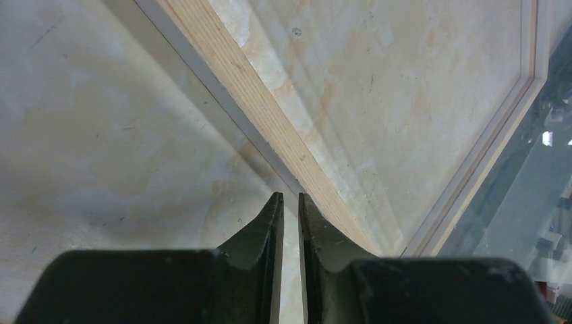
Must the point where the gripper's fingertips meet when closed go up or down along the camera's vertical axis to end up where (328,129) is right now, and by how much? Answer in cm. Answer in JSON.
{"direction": "up", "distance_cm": 3.9}

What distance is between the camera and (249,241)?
0.08 metres

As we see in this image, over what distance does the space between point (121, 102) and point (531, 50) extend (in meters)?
0.44

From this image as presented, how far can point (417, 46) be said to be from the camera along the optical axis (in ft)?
0.69

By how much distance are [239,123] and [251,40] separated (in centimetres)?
3.8

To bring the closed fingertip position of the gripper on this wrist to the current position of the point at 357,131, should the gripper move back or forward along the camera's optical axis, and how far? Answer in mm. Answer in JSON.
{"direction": "forward", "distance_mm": 46}

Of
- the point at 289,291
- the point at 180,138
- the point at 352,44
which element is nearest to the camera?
the point at 180,138

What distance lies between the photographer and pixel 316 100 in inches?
6.52

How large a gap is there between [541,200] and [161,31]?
30.62 inches

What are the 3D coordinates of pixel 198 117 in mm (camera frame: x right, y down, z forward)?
(-40, -20, 128)

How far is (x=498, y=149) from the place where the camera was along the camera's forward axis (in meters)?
0.32

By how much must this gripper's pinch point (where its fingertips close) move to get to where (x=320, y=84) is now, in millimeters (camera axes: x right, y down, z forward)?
(16, -63, 15)

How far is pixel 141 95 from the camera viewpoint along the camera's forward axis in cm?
11.2

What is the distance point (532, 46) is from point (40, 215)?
0.48 m

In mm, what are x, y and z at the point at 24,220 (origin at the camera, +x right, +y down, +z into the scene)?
(-92, 20, 100)

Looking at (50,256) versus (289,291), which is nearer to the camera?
(50,256)

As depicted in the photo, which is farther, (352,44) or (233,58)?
(352,44)

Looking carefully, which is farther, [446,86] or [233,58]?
[446,86]

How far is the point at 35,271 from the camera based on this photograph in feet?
0.35

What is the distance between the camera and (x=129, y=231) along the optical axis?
4.81 inches

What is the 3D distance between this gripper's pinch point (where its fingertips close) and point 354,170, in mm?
72

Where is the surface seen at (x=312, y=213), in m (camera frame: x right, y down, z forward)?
(0.008, 0.019, 0.110)

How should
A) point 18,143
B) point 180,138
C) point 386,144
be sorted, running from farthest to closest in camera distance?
point 386,144 > point 180,138 > point 18,143

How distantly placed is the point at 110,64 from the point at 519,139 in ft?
1.61

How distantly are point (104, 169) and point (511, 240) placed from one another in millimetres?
655

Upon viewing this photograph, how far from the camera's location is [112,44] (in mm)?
102

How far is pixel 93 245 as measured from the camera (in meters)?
0.12
